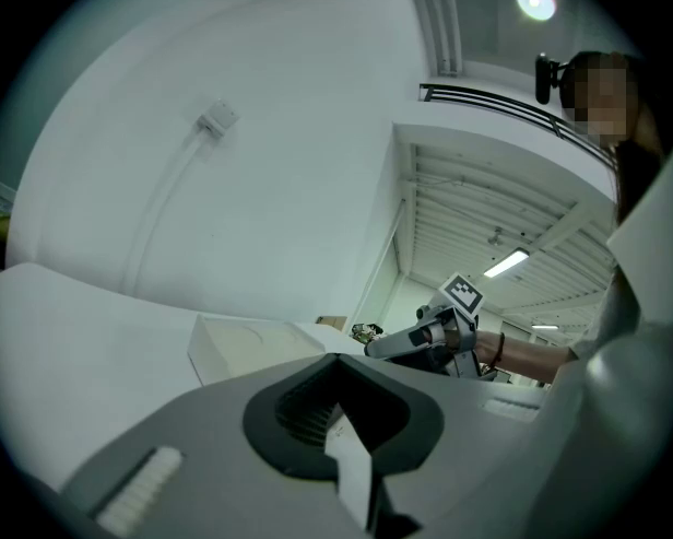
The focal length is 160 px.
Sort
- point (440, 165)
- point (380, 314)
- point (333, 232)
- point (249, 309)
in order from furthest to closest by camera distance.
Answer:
point (380, 314) > point (440, 165) > point (333, 232) > point (249, 309)

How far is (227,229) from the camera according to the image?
464mm

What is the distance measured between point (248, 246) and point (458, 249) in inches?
142.21

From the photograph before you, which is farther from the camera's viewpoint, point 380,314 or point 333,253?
point 380,314

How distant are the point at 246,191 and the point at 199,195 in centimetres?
15.1

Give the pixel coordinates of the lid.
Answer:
(250, 342)

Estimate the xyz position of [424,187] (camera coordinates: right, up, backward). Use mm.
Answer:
(1186, 1113, -1943)

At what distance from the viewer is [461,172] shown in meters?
1.426

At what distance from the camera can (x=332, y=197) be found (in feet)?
2.818

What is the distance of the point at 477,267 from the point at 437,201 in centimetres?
209.3

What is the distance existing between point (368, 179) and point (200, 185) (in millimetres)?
1084

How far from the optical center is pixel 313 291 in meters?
1.027

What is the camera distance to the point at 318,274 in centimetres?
101.4

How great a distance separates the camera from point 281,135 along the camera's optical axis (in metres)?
0.475

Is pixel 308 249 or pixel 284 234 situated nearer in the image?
pixel 284 234

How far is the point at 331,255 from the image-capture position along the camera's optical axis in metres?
1.063

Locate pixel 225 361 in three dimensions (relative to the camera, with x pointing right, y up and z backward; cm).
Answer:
(-13.5, -11.2, -16.2)

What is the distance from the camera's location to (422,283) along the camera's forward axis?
16.399ft
